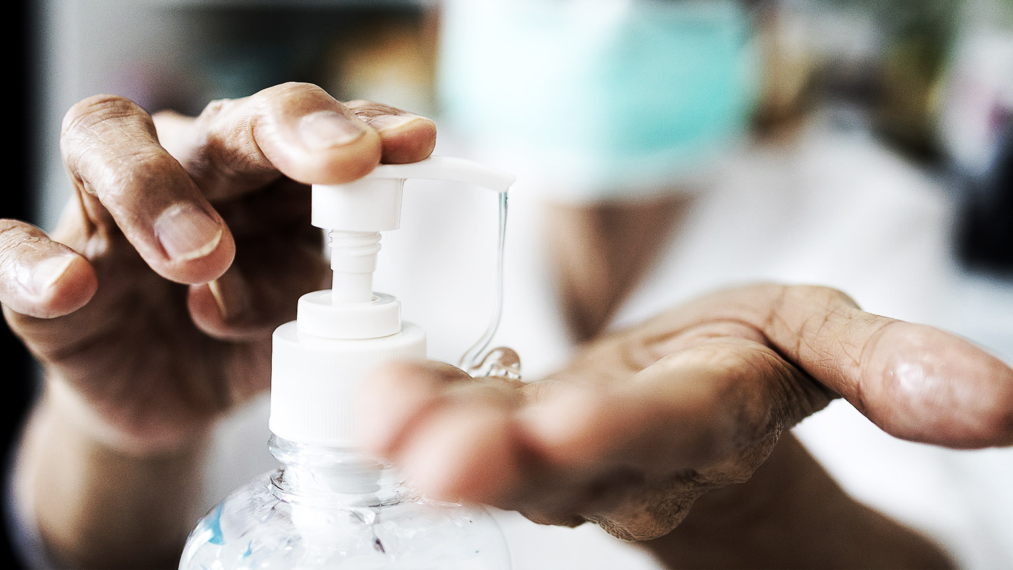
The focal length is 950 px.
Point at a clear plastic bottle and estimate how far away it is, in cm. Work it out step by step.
Position in the image: (340, 521)
Opposite edges: (207, 515), (498, 530)
Span in the image = √((498 − 207)² + (530 − 515)²) = 291 px
Physical span ≈ 5.9 cm
Depth = focal length × physical span / span in the image = 950 × 5.9 / 291 = 19.3 cm
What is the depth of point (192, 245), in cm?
17.8
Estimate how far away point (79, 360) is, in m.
0.24
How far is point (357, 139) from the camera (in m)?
0.17
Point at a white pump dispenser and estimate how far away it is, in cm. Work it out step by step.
Position in the image: (353, 304)
Opposite edges: (292, 440), (415, 162)
Span in the image = √((415 − 292)² + (440 − 162)²) = 304 px
Physical span ≈ 5.7 cm
Depth = focal length × physical span / span in the image = 950 × 5.7 / 304 = 17.8 cm
